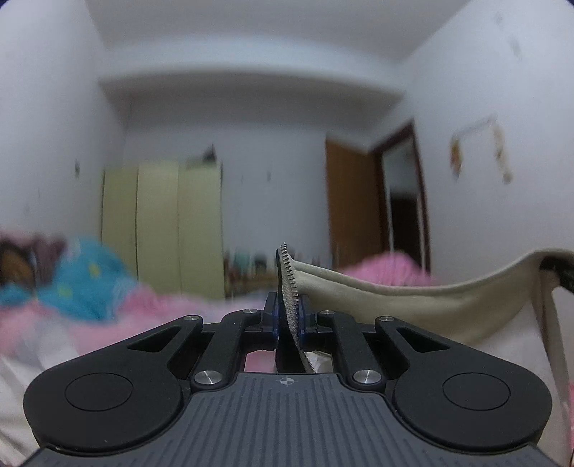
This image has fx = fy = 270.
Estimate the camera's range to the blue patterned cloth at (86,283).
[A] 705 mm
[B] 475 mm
A
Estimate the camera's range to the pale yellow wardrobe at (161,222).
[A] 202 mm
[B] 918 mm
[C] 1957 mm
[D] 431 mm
C
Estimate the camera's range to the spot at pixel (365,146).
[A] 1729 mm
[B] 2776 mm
B
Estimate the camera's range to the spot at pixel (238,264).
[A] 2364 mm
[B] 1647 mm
A
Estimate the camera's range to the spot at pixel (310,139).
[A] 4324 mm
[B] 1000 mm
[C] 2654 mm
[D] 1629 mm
C
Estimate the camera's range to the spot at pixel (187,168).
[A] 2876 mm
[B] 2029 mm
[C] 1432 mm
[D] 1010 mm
B
